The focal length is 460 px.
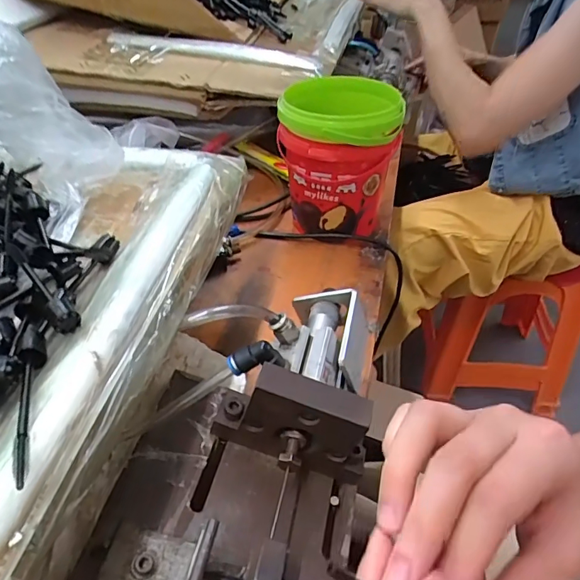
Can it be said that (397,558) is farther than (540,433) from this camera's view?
No

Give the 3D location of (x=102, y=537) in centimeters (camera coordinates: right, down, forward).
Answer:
(-10.3, 13.6, 25.5)

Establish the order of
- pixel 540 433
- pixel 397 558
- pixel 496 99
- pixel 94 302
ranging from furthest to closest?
pixel 496 99, pixel 94 302, pixel 540 433, pixel 397 558

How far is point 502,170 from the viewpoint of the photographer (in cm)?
77.1

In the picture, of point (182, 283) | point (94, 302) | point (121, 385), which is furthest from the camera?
point (182, 283)

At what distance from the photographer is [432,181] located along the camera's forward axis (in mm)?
1020

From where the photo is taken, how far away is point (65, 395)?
0.703ft

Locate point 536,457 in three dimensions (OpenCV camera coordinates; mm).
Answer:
(98, 66, 184)

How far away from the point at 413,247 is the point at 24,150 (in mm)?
542

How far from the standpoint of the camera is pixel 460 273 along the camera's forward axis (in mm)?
753

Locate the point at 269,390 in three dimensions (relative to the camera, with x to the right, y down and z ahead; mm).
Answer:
(-12, 58, 266)

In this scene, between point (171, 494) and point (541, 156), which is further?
point (541, 156)

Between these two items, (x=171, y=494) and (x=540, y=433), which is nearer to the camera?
(x=540, y=433)

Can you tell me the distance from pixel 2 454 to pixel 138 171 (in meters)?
0.272

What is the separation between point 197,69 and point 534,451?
67.9cm

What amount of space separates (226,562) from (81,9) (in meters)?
0.835

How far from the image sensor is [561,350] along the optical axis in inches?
41.65

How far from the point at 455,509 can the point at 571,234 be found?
81.5cm

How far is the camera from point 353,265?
0.540 meters

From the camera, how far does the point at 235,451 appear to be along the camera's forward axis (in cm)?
31.0

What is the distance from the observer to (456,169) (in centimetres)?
102.4

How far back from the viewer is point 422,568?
0.163 m

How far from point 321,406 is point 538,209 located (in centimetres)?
69.0
